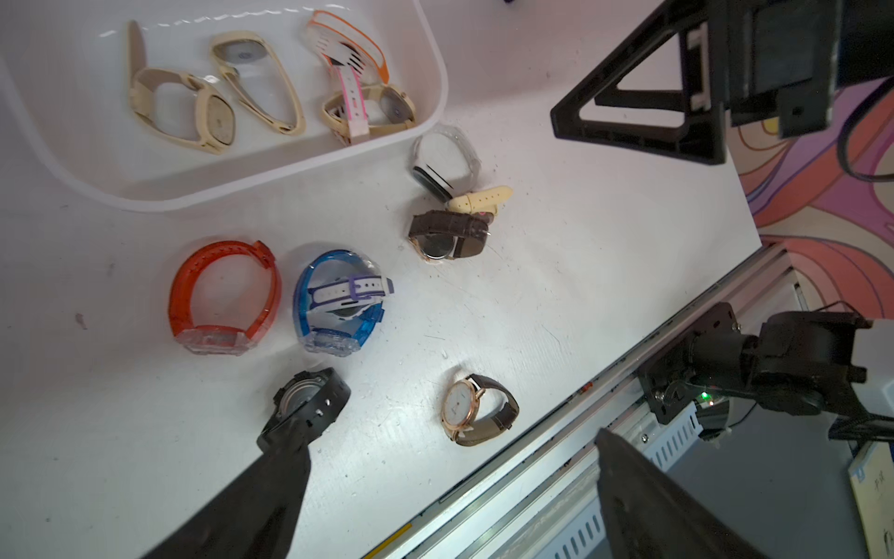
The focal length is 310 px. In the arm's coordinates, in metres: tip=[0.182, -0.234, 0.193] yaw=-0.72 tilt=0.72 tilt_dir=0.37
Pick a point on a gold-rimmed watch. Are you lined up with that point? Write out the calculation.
Gold-rimmed watch: pixel (489, 427)
Spot straight below the gripper: (368, 372)
Gap right in the picture ~ 0.107 m
Gap up in the picture ~ -0.050 m
Picture right, in the arm's axes = (cos(yaw), sin(yaw)) = (cos(-0.72), sin(-0.72)) = (0.752, -0.659)
Picture up, in the arm's axes = (-sin(yaw), cos(yaw)) = (0.659, 0.752)
Move = gap right * picture right + gap up * picture up = 0.107 * (0.752, -0.659) + (-0.050) * (0.659, 0.752) = (0.048, -0.108) m
New position = tip + move = (0.182, -0.234) + (0.048, -0.108) = (0.230, -0.342) m
Length of the move = sqrt(0.048**2 + (-0.108)**2) = 0.118 m
Lined up (within 0.02 m)? 0.118 >= 0.02, so no
